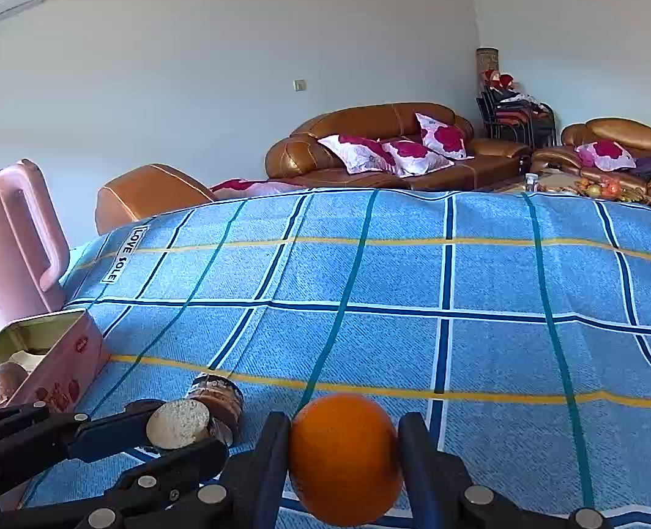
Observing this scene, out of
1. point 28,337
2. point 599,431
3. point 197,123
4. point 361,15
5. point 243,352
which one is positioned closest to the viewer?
point 599,431

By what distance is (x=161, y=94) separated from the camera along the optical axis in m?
2.060

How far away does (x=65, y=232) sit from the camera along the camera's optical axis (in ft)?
6.220

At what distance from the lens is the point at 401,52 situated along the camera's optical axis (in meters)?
3.040

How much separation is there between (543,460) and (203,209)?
43.4cm

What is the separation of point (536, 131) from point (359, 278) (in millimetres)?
3708

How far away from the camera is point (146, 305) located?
35.3 centimetres

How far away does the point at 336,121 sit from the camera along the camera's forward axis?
8.535ft

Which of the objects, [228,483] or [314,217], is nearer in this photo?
[228,483]

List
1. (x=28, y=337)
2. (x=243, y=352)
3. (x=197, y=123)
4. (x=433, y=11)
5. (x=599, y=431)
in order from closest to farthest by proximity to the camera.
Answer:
1. (x=599, y=431)
2. (x=243, y=352)
3. (x=28, y=337)
4. (x=197, y=123)
5. (x=433, y=11)

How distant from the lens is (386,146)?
2457 millimetres

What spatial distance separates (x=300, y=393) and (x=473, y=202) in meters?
0.238

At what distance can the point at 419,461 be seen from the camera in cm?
8.4

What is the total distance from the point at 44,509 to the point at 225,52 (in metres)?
2.704

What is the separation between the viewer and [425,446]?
90 millimetres

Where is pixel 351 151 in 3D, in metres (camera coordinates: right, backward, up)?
(0.154, -2.250, 0.701)

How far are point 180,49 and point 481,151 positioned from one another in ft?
8.048

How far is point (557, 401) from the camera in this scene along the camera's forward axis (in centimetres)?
16.9

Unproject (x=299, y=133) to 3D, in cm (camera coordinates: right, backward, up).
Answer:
(-18.8, -256.8, 94.1)

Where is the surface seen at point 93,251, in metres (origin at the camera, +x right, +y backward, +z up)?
(-0.347, -0.489, 0.032)

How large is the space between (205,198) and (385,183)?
3.966 ft

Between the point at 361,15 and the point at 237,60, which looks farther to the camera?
the point at 361,15

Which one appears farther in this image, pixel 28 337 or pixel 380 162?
pixel 380 162
